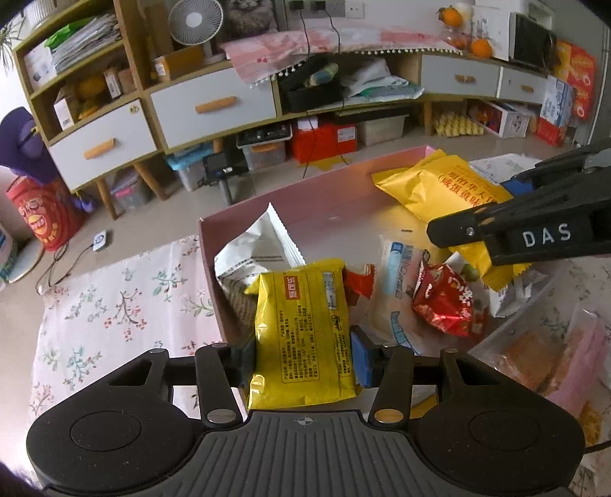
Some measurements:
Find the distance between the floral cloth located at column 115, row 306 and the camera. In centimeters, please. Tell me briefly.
23.3 centimeters or so.
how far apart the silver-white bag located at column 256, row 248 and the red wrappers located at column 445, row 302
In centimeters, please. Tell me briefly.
roughly 13.0 centimeters
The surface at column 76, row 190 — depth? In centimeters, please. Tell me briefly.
72.0 centimeters or so.
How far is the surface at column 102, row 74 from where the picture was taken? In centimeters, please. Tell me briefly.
Depth: 61.0 centimeters.
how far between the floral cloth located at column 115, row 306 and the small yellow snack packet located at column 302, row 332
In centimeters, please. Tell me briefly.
Roughly 21.3 centimeters in a straight line.
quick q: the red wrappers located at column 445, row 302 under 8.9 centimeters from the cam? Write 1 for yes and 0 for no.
0
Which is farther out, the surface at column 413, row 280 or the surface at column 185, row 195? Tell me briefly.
It would be the surface at column 185, row 195.
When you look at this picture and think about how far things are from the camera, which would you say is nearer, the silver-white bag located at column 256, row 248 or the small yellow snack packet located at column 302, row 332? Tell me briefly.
The small yellow snack packet is closer to the camera.
